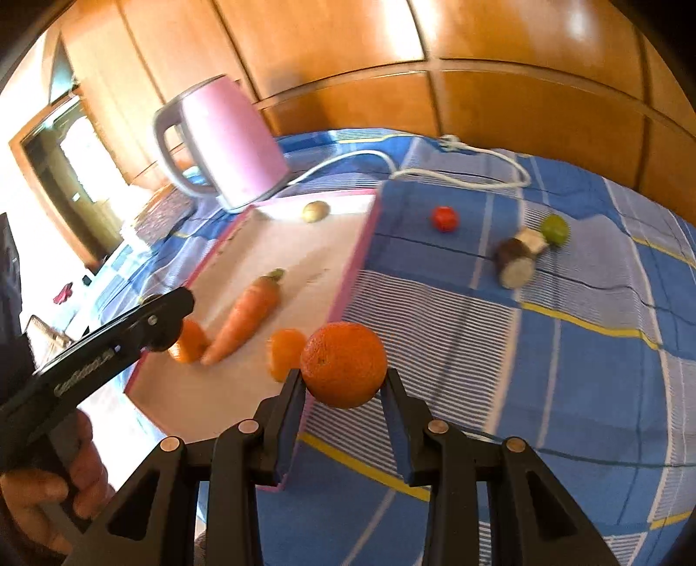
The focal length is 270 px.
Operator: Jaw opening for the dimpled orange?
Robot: ~3.6 centimeters
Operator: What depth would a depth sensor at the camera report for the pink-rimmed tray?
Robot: ~21.4 centimeters
